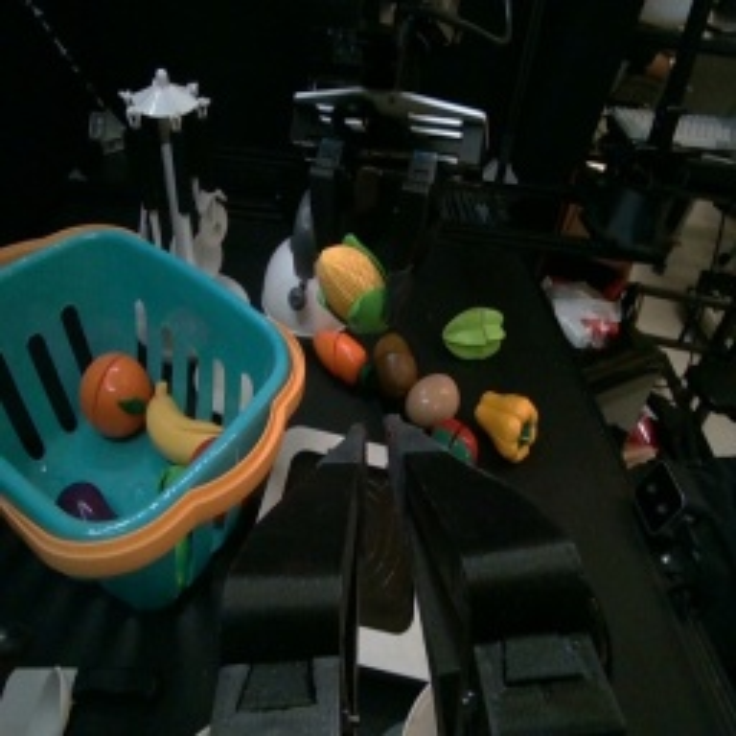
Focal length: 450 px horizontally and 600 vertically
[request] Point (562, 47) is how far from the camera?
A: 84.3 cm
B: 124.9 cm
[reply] A: 84.3 cm
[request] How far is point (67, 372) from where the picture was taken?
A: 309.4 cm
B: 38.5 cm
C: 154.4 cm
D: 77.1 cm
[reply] B: 38.5 cm
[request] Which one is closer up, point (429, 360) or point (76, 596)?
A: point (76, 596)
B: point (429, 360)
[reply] A: point (76, 596)
